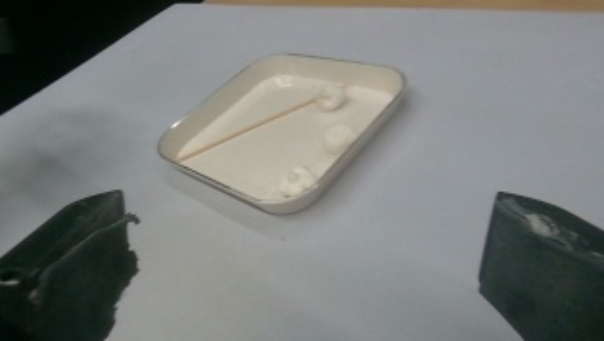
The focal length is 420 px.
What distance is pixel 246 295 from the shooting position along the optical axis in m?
0.216

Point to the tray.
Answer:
(177,148)

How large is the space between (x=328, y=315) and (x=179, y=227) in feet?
0.397

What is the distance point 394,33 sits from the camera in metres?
0.394

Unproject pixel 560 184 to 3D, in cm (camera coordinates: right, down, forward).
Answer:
(13.2, 0.8, 22.6)

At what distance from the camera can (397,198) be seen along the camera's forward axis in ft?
0.799

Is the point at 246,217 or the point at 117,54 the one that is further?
the point at 117,54

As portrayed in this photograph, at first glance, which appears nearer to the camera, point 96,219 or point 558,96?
point 96,219

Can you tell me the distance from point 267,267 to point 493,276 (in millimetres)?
163

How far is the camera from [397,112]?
30.5 centimetres

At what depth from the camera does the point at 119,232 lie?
82 mm

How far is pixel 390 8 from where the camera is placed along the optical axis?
43.5 cm

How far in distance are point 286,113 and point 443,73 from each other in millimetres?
121

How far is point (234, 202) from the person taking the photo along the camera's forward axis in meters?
0.274

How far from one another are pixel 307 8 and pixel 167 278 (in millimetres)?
368

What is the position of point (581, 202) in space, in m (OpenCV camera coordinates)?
(0.136, 0.016, 0.215)

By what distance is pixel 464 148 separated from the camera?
10.31 inches

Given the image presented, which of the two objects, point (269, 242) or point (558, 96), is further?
point (558, 96)
